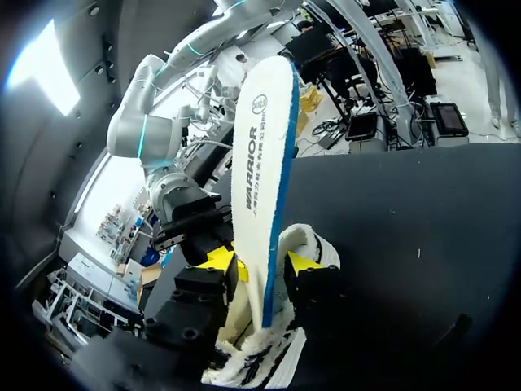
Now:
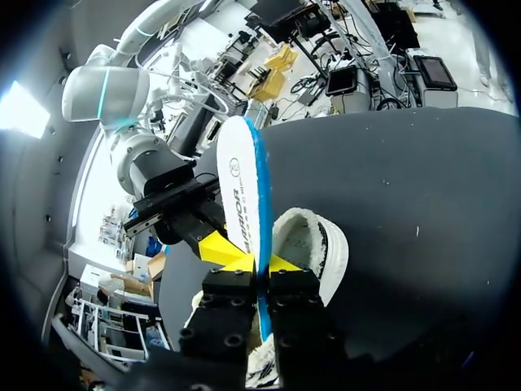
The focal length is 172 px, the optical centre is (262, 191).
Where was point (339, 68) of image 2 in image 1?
[361, 114]
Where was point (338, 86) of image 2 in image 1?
[357, 132]
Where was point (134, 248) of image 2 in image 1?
[130, 254]
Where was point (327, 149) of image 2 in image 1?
[341, 181]
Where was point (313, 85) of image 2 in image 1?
[334, 129]
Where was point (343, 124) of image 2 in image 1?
[357, 160]
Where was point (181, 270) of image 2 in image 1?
hidden
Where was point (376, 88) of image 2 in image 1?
[393, 136]
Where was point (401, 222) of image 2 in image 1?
[404, 245]
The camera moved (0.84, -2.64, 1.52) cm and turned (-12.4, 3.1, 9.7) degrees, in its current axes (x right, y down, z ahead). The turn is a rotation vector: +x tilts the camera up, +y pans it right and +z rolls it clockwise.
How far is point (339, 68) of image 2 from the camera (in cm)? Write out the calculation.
In image 1: (361, 114)
Lens distortion: too large to triangulate
Estimated depth ≈ 79.3 cm
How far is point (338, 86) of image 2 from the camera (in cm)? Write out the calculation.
In image 1: (357, 132)
Lens distortion: too large to triangulate
Estimated depth ≈ 77.5 cm
